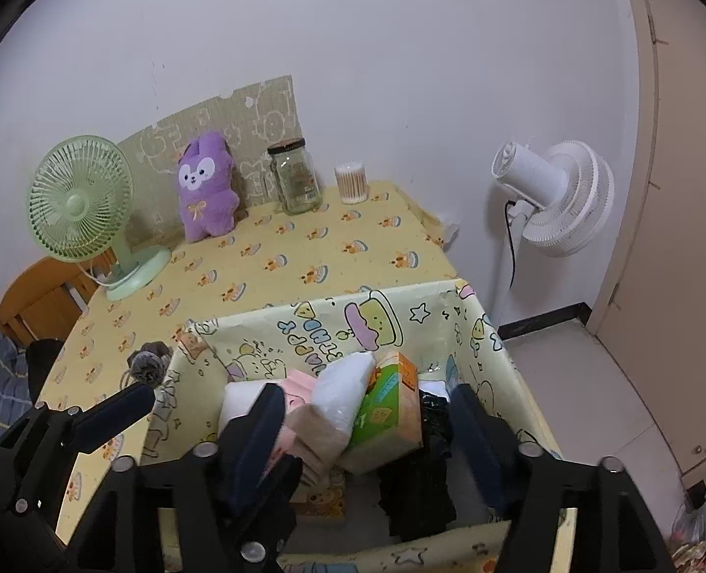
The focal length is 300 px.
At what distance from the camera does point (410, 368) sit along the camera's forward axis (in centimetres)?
19.3

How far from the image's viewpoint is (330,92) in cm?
54.1

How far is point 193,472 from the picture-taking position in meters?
0.061

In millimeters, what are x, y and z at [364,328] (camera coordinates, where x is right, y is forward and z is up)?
(8, 193, -27)

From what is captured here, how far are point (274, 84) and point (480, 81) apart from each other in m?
0.456

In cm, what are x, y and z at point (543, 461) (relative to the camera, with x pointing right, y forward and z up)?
(5.0, 5.9, -4.5)

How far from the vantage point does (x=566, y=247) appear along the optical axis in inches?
19.96

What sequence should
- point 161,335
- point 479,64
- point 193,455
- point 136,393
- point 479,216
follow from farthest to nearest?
point 479,216 → point 479,64 → point 161,335 → point 136,393 → point 193,455

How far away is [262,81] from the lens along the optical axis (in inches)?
19.81

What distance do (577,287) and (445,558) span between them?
1263mm

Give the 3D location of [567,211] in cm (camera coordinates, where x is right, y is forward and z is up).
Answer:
(42.7, 48.6, 16.0)

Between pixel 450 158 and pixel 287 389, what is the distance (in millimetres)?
661

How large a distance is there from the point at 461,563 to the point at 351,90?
0.698 metres

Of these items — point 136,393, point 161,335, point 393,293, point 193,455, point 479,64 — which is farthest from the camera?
point 479,64

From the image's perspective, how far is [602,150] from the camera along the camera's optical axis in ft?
2.090

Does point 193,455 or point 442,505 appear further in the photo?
point 442,505

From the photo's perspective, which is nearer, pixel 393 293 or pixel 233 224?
pixel 393 293

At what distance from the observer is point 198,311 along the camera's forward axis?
374 millimetres

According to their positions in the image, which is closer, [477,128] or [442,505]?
[442,505]

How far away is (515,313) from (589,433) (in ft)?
1.776

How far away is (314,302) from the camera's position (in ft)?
0.613

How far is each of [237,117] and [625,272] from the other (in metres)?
1.300

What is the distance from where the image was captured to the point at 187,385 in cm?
16.6
